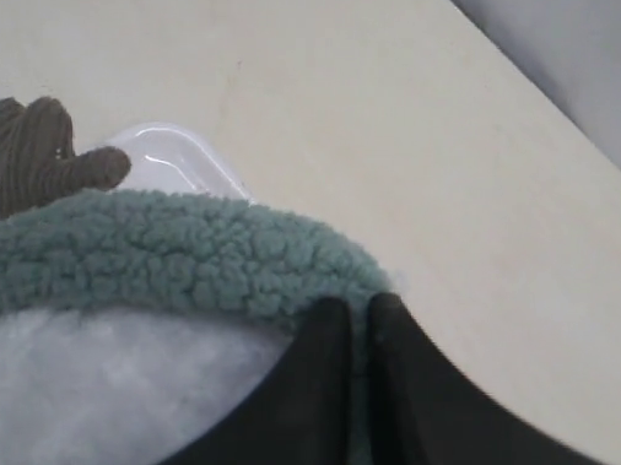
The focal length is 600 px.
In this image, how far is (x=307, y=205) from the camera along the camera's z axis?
33.3 cm

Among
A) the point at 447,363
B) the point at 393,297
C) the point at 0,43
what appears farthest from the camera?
the point at 0,43

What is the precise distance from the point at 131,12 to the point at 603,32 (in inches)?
10.65

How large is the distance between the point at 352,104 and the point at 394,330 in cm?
27.3

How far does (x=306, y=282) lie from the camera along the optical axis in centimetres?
12.1

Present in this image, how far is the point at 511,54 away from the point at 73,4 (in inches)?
10.87

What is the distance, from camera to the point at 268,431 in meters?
0.072

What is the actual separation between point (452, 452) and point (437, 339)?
0.270 meters

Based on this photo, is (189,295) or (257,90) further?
(257,90)

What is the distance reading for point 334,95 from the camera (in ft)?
1.168

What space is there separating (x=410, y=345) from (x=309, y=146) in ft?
0.848

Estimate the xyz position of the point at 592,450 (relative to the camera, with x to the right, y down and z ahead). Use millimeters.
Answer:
(153, 118, 332)

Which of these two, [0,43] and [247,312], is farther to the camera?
[0,43]

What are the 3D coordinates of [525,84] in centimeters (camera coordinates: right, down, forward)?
(14.0, -9.6, 38.5)

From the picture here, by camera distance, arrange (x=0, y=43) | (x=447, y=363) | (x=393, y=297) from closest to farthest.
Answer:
(x=447, y=363)
(x=393, y=297)
(x=0, y=43)

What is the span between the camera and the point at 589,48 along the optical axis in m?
0.352

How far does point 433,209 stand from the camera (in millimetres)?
347

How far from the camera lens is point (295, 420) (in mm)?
74

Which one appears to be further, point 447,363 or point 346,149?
point 346,149

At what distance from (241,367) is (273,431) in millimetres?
53

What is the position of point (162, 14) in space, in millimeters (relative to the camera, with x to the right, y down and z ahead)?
(-86, -127, 350)

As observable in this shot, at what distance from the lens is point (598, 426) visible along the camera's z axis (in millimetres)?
338

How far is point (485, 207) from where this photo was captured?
354mm
